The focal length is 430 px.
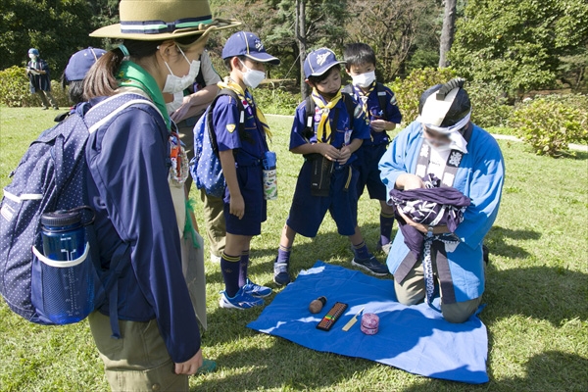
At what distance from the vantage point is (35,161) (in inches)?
53.1

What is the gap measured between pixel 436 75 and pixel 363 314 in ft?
30.0

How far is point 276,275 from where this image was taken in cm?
396

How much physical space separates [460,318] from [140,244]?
107 inches

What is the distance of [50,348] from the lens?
3018mm

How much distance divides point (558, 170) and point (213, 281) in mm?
7144

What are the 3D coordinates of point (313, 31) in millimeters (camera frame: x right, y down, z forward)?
(1081, -9285, 24078)

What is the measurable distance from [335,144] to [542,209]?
374cm

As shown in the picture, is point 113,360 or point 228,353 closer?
point 113,360

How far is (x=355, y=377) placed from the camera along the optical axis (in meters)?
2.79

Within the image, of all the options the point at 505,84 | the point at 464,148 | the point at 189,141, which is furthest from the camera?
the point at 505,84

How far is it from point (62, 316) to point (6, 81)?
57.9 feet

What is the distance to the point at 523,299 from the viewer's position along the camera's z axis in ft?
12.0

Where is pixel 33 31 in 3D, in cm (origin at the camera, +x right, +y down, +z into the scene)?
(-1486, -938, 2431)

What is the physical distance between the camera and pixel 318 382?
2.75 metres

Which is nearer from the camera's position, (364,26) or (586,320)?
(586,320)

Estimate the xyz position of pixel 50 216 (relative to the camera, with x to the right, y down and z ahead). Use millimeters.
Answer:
(-743, 61, 1299)

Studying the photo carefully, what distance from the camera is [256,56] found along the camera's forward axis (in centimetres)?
304

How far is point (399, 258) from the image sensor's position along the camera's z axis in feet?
11.6

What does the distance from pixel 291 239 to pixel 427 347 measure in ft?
5.07

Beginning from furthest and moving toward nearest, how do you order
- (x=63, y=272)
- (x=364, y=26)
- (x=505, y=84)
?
(x=364, y=26) → (x=505, y=84) → (x=63, y=272)

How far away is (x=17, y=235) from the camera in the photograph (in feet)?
4.49

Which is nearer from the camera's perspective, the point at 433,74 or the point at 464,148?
the point at 464,148
